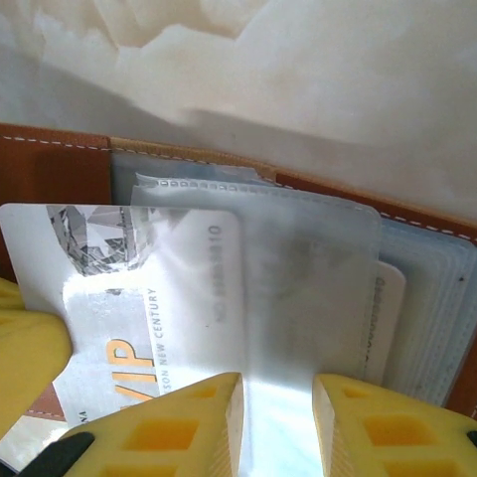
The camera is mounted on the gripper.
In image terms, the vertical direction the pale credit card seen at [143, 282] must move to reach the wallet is up.
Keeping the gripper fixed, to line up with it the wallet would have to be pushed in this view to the right.
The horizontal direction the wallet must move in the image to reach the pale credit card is right.
